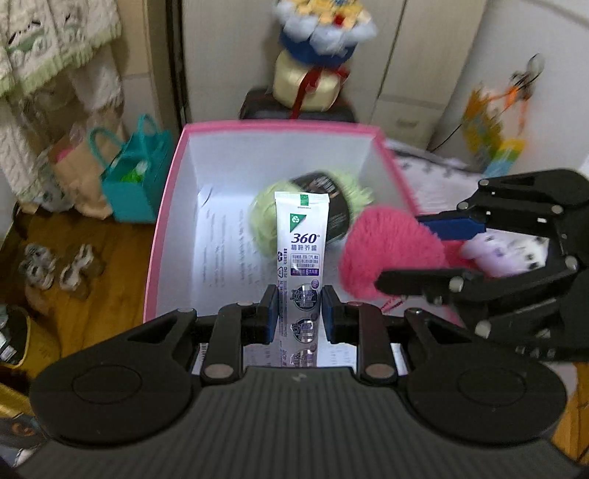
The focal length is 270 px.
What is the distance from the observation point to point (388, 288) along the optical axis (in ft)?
0.45

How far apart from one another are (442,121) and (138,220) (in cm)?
130.3

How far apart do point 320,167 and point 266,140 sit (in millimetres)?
69

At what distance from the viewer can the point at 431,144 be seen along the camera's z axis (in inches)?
46.68

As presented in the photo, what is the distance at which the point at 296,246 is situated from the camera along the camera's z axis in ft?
0.48

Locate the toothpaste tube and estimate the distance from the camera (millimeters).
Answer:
(300,240), 147 millimeters

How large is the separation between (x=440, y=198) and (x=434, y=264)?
311 millimetres

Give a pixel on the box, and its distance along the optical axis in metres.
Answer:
[168,206], 0.200 metres

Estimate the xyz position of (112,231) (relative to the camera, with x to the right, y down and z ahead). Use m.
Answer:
(-0.819, 0.022, 1.022)

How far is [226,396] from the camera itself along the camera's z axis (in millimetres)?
50

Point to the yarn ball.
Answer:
(263, 212)

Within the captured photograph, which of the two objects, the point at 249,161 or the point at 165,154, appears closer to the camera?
the point at 249,161

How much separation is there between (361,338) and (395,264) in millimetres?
74

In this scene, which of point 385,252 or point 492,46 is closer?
point 385,252

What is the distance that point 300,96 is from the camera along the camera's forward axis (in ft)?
2.25

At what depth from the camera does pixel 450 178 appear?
45.7 centimetres

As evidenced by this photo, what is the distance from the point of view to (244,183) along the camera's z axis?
313mm

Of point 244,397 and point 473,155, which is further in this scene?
point 473,155

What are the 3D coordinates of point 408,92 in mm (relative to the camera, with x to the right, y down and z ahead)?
(439, -533, 931)

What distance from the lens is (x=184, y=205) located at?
25.0cm
